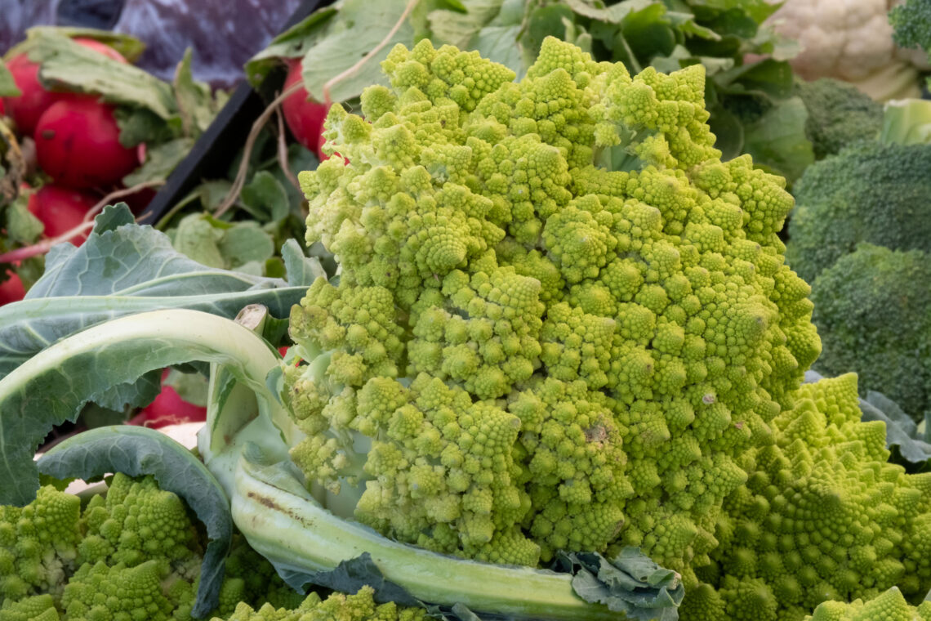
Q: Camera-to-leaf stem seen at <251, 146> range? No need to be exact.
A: 44 cm
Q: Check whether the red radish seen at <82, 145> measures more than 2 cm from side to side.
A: yes
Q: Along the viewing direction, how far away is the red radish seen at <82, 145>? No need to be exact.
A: 45 cm
